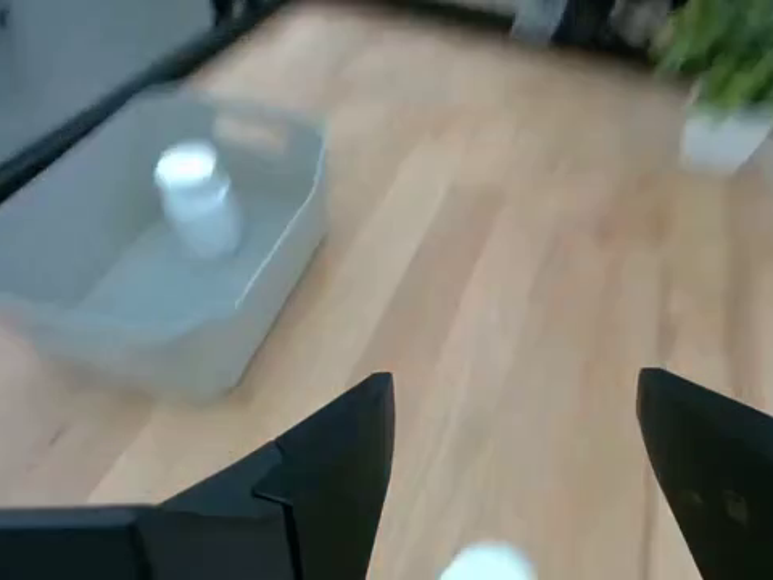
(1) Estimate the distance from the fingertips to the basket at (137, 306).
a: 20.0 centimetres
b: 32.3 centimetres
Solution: b: 32.3 centimetres
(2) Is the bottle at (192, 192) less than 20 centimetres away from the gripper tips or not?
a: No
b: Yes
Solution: a: No
